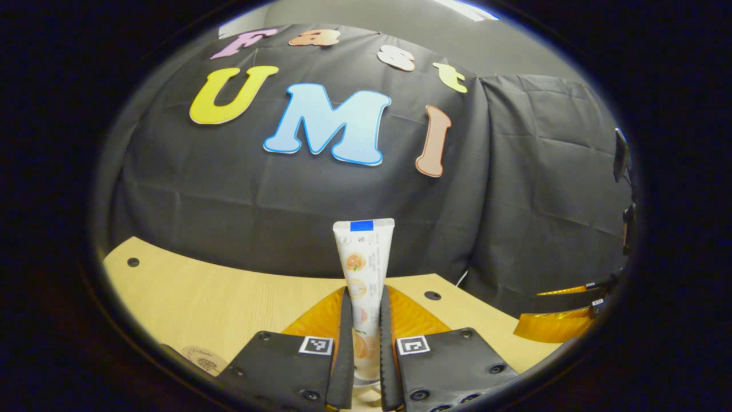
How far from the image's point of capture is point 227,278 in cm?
35.3

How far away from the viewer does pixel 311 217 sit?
598 mm

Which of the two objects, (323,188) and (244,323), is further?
(323,188)

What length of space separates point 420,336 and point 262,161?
2.060 ft

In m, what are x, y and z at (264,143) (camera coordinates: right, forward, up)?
(-0.338, 0.499, 0.253)

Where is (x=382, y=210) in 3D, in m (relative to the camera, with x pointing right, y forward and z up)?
(0.059, 0.685, 0.005)

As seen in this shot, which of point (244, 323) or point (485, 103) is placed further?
point (485, 103)

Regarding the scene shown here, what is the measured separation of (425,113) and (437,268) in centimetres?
87.3

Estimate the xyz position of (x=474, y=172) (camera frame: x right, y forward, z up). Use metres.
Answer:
(0.577, 0.838, 0.236)

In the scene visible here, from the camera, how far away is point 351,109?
22.78 inches

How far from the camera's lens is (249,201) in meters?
0.512

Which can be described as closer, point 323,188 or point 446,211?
point 323,188

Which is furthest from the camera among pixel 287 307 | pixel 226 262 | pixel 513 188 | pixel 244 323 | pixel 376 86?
pixel 513 188

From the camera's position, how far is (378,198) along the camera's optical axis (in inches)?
26.40

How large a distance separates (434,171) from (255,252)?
0.801m

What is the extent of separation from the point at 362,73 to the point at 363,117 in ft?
0.852

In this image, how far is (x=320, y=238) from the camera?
61.9 cm

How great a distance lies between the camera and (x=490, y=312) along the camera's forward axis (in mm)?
362

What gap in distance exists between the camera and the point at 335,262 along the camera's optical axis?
654mm

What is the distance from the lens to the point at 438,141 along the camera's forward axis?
2.362ft

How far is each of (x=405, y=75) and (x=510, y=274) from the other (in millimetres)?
1238

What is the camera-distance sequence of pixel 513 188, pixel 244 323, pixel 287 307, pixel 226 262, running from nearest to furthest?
pixel 244 323 < pixel 287 307 < pixel 226 262 < pixel 513 188

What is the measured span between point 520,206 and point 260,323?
113.2 centimetres
